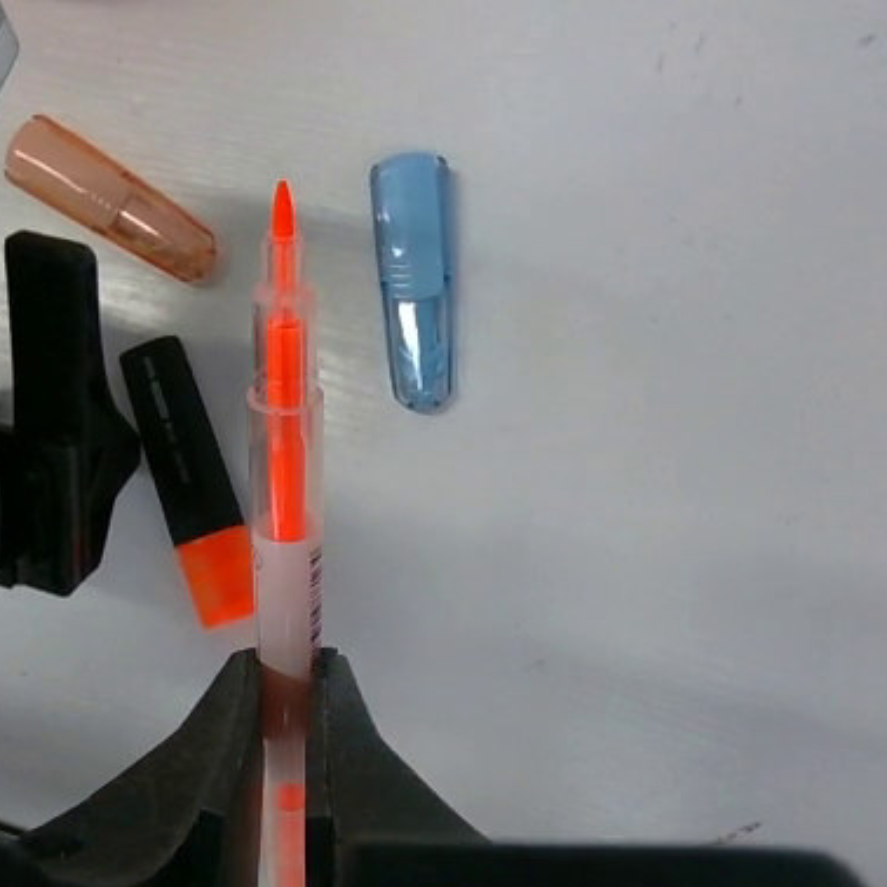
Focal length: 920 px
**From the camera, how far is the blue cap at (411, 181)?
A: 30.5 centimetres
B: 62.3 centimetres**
A

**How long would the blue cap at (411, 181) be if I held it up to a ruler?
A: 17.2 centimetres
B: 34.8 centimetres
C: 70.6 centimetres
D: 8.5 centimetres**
D

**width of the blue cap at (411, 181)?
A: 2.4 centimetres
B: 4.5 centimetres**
A

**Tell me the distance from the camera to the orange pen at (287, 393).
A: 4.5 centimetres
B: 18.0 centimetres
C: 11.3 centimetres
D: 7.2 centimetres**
C

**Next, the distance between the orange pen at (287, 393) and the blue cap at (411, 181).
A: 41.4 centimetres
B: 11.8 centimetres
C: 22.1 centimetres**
C

